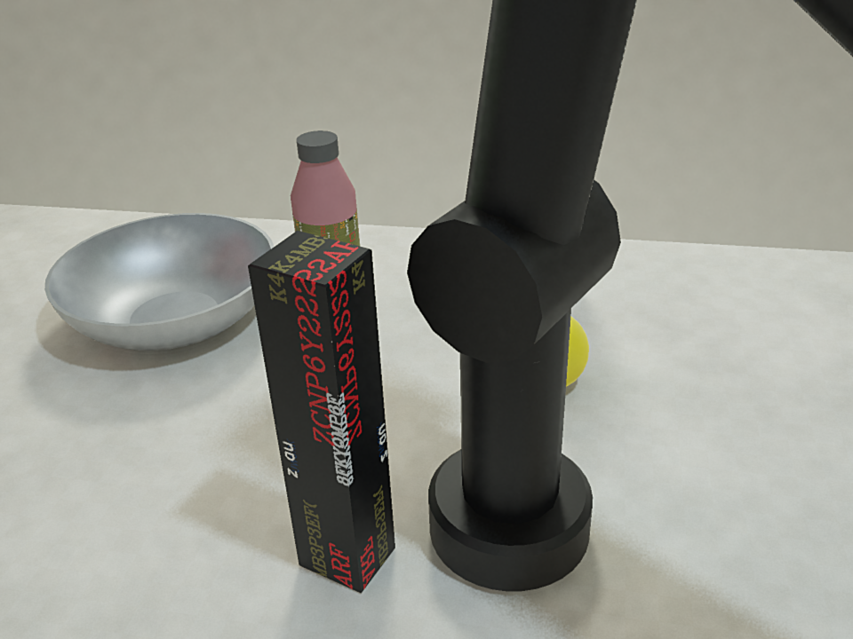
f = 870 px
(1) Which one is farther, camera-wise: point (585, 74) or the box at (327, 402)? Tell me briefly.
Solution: The box at (327, 402) is the more distant one.
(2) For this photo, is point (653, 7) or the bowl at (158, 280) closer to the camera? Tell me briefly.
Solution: The bowl at (158, 280) is in front.
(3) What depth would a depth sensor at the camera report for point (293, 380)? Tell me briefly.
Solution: Close to 0.41 m.
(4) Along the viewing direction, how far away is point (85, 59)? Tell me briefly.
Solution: 3.38 m from the camera.
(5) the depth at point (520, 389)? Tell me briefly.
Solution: Close to 0.41 m.
